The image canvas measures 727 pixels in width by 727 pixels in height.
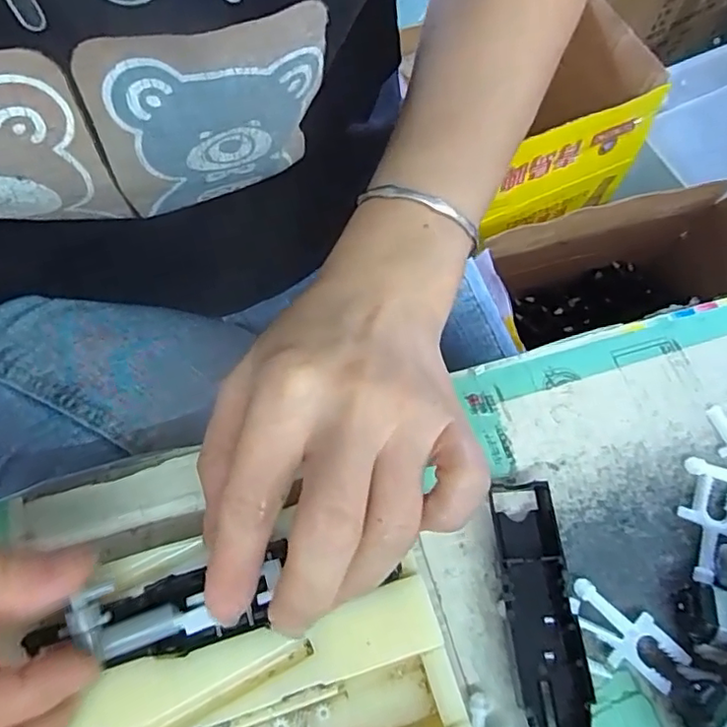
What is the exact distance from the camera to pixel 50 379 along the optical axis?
273 millimetres

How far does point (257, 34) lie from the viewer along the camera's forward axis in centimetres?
17.2

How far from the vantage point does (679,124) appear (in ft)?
2.73

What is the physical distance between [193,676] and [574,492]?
5.91 inches

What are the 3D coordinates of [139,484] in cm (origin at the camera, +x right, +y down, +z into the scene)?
(-8.7, 4.7, 22.3)

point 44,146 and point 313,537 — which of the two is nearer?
point 313,537

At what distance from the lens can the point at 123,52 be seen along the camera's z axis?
0.17 metres

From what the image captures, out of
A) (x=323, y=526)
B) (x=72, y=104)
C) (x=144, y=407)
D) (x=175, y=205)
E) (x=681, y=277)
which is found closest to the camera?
(x=323, y=526)

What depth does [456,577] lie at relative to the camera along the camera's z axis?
212 millimetres

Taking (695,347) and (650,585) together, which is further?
(695,347)

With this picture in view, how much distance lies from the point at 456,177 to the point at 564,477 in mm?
127

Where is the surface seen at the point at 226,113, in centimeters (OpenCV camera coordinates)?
(-4.7, -8.5, 19.5)

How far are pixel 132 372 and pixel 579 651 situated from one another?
0.727 feet

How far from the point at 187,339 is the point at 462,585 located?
7.10 inches

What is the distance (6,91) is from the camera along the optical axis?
0.17 meters

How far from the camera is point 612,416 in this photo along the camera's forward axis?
9.26 inches

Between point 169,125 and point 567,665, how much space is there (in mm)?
221

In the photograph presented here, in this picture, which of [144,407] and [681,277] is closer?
[144,407]

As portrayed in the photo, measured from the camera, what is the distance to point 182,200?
0.768 ft

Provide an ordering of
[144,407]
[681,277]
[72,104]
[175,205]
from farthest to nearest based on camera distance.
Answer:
[681,277], [144,407], [175,205], [72,104]

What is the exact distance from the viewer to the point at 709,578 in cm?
20.7

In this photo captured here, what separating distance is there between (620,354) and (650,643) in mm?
112

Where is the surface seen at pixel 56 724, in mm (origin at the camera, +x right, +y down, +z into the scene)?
(-86, 102, 162)
